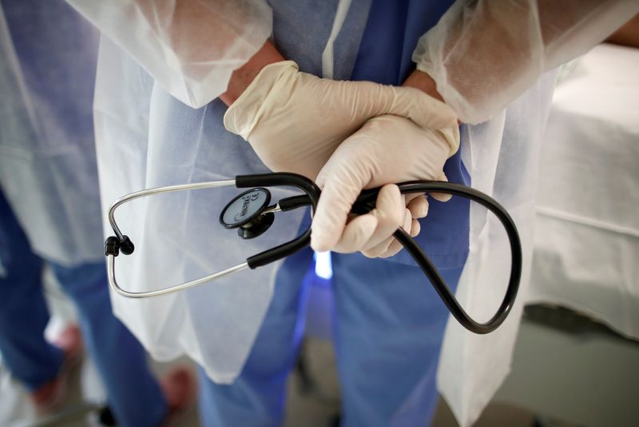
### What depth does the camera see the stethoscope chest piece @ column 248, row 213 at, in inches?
around 16.8 inches

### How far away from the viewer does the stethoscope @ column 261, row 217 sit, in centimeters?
around 44.1 centimeters

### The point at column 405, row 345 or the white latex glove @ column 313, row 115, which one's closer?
the white latex glove @ column 313, row 115

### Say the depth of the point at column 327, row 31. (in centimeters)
around 45.2 centimeters

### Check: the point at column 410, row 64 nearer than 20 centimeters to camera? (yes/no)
no

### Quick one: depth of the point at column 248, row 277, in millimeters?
around 590 millimeters

